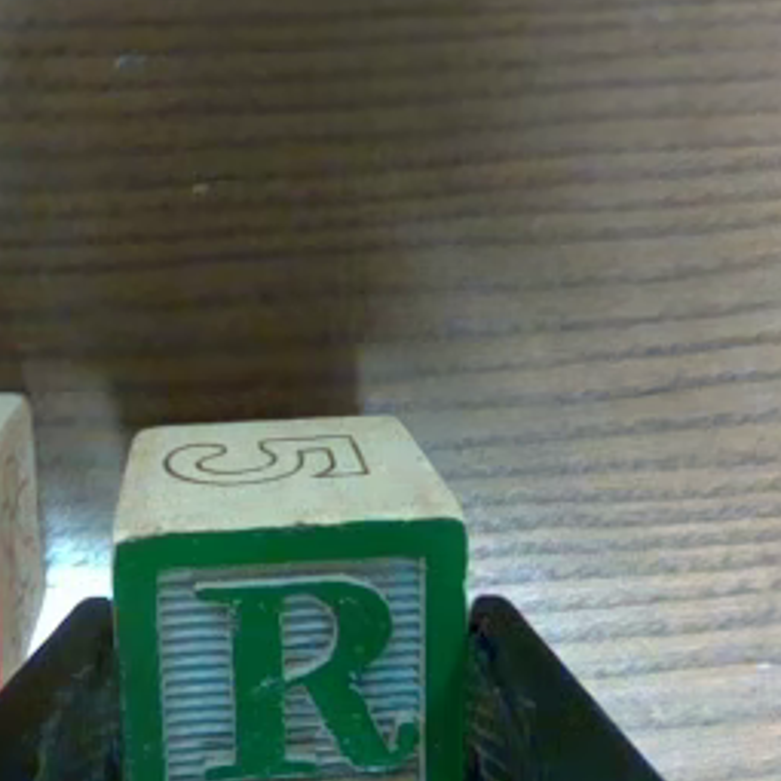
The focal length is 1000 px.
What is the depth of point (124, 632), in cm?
8.0
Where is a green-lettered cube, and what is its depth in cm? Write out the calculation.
Position in the image: (289, 522)
Opposite edges: (116, 630), (465, 612)
Size in the image = sqrt((465 - 116)^2 + (630 - 612)^2) = 349 px
Real size: about 2.8 cm
Distance = focal length * real size / size in the image = 1000 * 2.8 / 349 = 8.0 cm
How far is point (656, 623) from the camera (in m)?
0.138
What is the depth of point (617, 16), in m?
0.126
